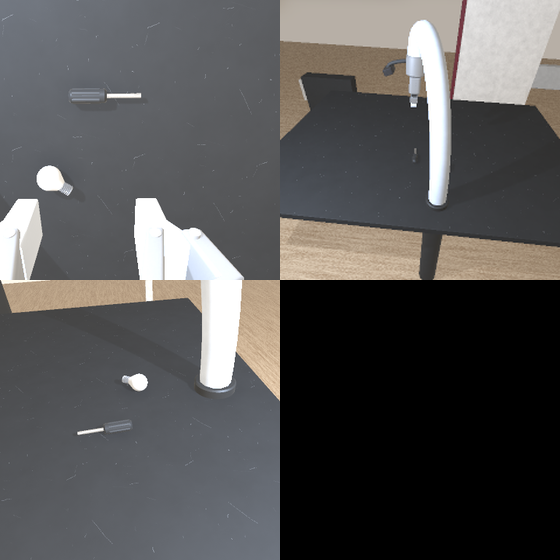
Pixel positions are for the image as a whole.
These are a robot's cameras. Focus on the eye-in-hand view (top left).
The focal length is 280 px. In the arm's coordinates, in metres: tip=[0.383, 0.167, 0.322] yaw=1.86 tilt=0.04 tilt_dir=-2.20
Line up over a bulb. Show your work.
Bulb: at (52, 180)
Where the gripper would land: (105, 85)
Error right in the picture ≈ -0.079 m
Error up in the picture ≈ -0.136 m
Picture right, in the arm's axes = (cos(yaw), sin(yaw)) = (cos(1.86), sin(1.86)) = (-0.285, 0.958)
Picture up, in the arm's axes = (-sin(yaw), cos(yaw)) = (-0.958, -0.285)
Move = error right × picture right + error up × picture up = -0.079 × (-0.285, 0.958) + (-0.136) × (-0.958, -0.285) = (0.153, -0.037) m
New position = tip + move = (0.383, 0.167) + (0.153, -0.037) = (0.536, 0.130) m
Distance to move = √(0.153² + (-0.037)²) = 0.157 m
Already lined up (within 0.02 m)? 0.157 ≥ 0.02, so no
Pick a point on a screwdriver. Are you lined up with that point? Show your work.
Screwdriver: at (94, 96)
Where the gripper would land: (105, 85)
Error right in the picture ≈ -0.015 m
Error up in the picture ≈ -0.010 m
Picture right, in the arm's axes = (cos(yaw), sin(yaw)) = (cos(1.86), sin(1.86)) = (-0.285, 0.958)
Picture up, in the arm's axes = (-sin(yaw), cos(yaw)) = (-0.958, -0.285)
Move = error right × picture right + error up × picture up = -0.015 × (-0.285, 0.958) + (-0.010) × (-0.958, -0.285) = (0.014, -0.012) m
New position = tip + move = (0.383, 0.167) + (0.014, -0.012) = (0.397, 0.155) m
Distance to move = √(0.014² + (-0.012)²) = 0.018 m
Lined up (within 0.02 m)? 0.018 < 0.02, so yes
